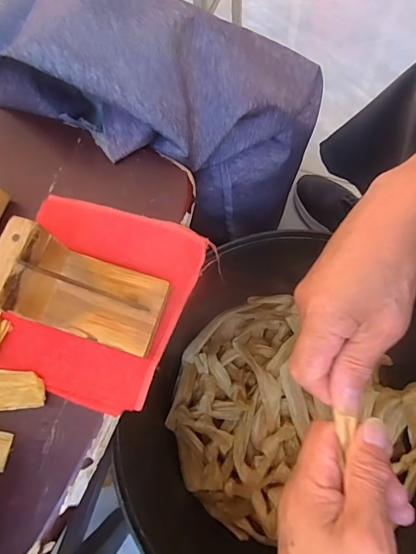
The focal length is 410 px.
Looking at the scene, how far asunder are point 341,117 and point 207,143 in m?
0.591

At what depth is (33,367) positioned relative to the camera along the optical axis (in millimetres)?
328

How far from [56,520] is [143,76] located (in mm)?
345

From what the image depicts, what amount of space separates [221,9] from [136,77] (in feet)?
2.539

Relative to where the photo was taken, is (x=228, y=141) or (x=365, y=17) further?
(x=365, y=17)

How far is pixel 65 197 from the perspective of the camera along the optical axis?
0.366m

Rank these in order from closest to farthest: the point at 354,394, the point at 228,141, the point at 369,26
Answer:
the point at 354,394
the point at 228,141
the point at 369,26

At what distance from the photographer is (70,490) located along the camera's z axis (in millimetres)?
318

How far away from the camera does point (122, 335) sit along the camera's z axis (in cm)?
31.9

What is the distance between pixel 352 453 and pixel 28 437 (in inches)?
9.10

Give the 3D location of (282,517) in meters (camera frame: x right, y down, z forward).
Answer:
(0.043, 0.135, 0.251)

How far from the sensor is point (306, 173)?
0.831 meters

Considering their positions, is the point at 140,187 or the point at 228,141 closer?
the point at 140,187

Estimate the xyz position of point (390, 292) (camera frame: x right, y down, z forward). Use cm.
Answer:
(11.1, 0.8, 24.9)

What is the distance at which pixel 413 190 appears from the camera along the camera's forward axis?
0.249m

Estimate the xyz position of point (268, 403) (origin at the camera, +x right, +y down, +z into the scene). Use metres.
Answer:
(0.075, 0.149, 0.514)

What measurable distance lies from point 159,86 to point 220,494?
1.499 ft

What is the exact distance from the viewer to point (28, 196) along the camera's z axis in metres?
0.382

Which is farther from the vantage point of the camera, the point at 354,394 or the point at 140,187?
the point at 140,187

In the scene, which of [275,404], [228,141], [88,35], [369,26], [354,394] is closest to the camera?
[354,394]

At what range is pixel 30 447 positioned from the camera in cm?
32.5

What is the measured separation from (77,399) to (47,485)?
0.060 metres

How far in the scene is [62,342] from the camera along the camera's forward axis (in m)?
0.335
